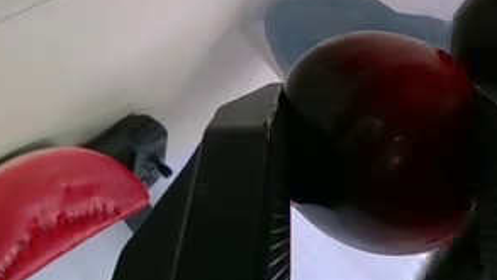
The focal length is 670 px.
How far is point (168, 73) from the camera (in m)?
0.477
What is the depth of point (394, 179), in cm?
8.6
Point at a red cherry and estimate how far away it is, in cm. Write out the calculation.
Pixel: (379, 102)
Edge pixels: (379, 34), (379, 252)
Size in the image = 252 - 34 = 218 px
True size ≈ 3.0 cm
Distance = focal length * true size / size in the image = 670 * 3.0 / 218 = 9.2 cm
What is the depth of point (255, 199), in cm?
6.8
